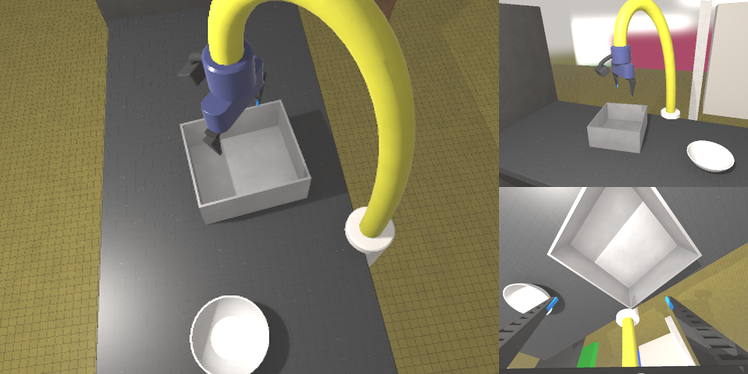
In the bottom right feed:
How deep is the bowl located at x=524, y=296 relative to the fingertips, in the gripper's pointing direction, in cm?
About 18.7 cm, forward only.
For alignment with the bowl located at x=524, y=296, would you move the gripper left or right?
Left, as far as I can tell.
